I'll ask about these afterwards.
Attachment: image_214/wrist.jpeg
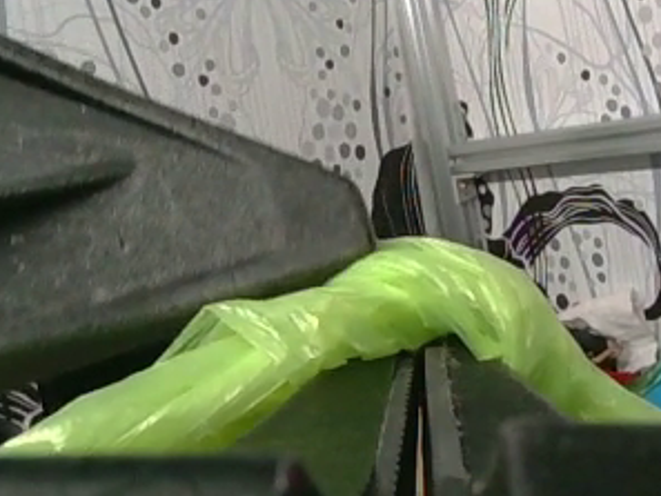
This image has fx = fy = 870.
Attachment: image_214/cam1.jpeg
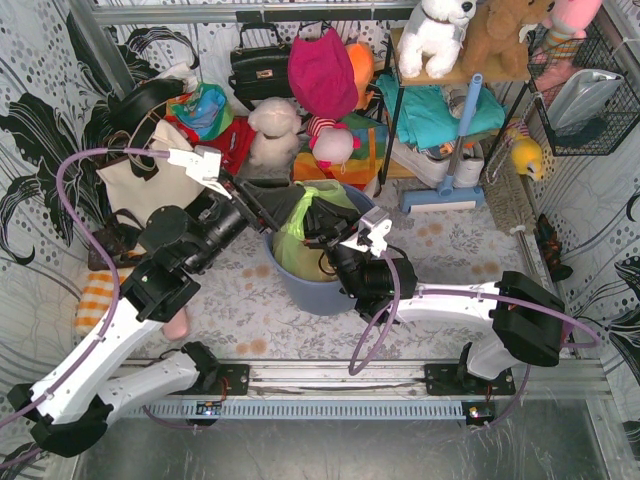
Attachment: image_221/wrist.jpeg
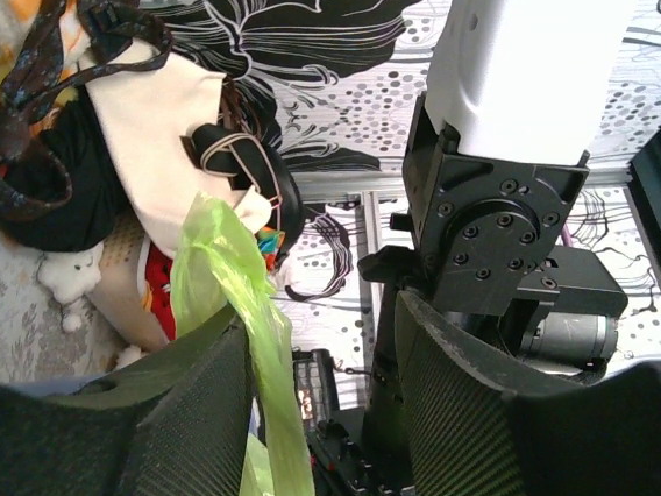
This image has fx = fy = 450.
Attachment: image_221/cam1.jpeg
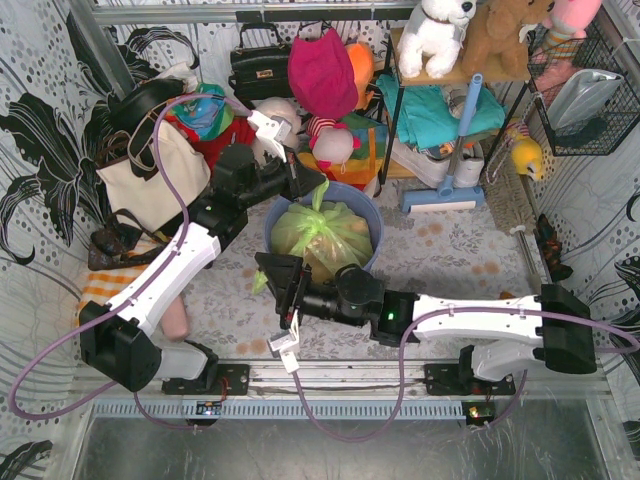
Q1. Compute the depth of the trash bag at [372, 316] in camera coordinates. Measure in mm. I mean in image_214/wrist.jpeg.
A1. 117 mm

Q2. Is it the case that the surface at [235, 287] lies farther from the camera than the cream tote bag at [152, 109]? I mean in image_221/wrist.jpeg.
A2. no

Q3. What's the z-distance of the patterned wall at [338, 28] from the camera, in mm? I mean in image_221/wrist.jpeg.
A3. 627 mm

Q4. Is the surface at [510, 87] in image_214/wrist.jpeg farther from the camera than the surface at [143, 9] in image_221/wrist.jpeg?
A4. yes

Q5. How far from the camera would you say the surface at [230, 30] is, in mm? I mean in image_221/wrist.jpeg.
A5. 629 mm

